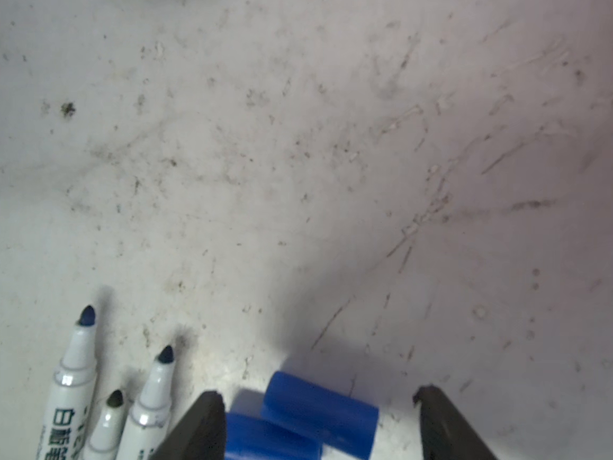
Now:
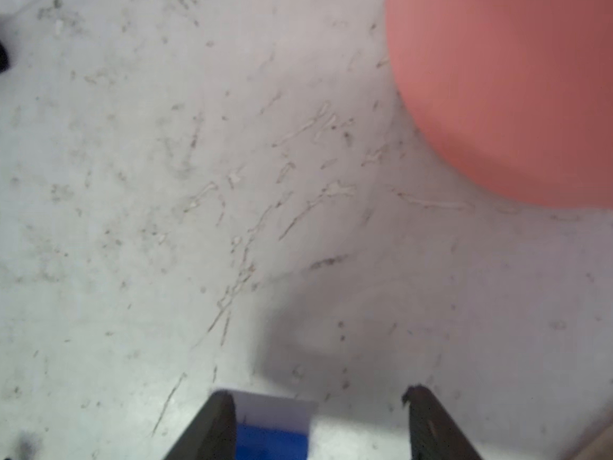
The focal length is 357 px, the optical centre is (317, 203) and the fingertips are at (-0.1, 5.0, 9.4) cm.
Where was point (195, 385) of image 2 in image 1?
[364, 308]
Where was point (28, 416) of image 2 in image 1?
[188, 311]
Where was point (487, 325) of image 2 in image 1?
out of view
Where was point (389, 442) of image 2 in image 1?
[570, 403]
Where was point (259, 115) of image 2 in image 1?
[481, 42]
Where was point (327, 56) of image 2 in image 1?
out of view
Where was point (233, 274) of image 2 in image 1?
[424, 203]
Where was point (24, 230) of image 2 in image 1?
[213, 130]
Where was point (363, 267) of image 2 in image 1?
[573, 216]
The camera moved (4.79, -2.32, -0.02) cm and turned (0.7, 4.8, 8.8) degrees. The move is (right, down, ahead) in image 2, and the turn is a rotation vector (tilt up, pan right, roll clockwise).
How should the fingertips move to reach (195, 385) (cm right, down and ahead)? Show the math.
In image 1: (364, 308)
Lens distortion: small
Corrected for the turn = (364, 308) rotated by (-0.7, -4.8, -8.8) degrees = (350, 306)
Shift in x = 350 - 195 = 155 px
Pixels from centre = 350 - 317 = 33 px
Depth = (focal length * move right - pixels from centre * move ahead) / shift = (357 * 4.79 - 33 * (-0.02)) / 155 = (1710.03 - (-0.66)) / 155 = 1710.69 / 155 = 11.0 cm
Right of the camera: about -3.7 cm
Down from the camera: about 5.3 cm
Offset = (right, down, depth) - fingertips = (-3.7, 5.3, 11.0) - (-0.1, 5.0, 9.4) = (-3.6, 0.3, 1.6) cm
Between the fingers? maybe
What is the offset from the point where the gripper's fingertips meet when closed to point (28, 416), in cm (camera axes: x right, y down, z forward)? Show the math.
In image 1: (188, 311)
Lens distortion: small
Corrected for the turn = (188, 311) rotated by (-0.7, -4.8, -8.8) degrees = (172, 341)
Shift in x = 172 - 28 = 144 px
Pixels from centre = 172 - 317 = -145 px
Depth = (focal length * move right - pixels from centre * move ahead) / shift = (357 * 4.79 - (-145) * (-0.02)) / 144 = (1710.03 - 2.9) / 144 = 1707.13 / 144 = 11.9 cm
Right of the camera: about -9.7 cm
Down from the camera: about 6.7 cm
Offset = (right, down, depth) - fingertips = (-9.7, 6.7, 11.9) - (-0.1, 5.0, 9.4) = (-9.6, 1.7, 2.5) cm
Between the fingers? no
